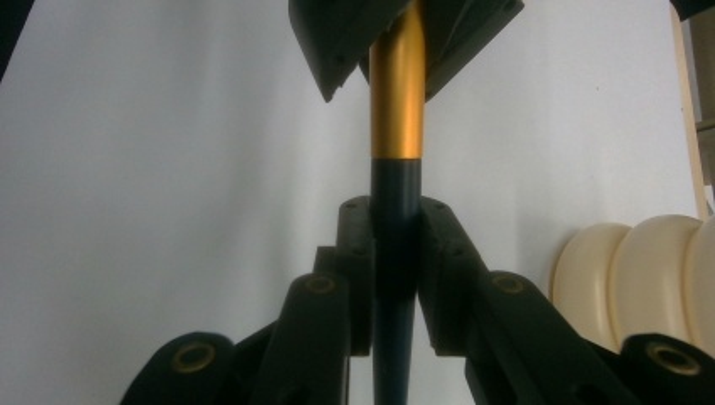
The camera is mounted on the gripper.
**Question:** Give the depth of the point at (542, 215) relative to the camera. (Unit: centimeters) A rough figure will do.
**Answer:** Its depth is about 23 cm.

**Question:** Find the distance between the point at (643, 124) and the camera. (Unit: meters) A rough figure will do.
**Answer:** It's roughly 0.31 m from the lens.

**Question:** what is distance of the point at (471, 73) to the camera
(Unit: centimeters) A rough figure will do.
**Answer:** About 21 cm.

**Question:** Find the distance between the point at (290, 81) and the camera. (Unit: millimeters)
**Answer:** Maybe 156 mm.

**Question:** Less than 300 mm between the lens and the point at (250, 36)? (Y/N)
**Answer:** Y

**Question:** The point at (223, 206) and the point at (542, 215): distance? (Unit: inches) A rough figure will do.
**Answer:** ~7 in

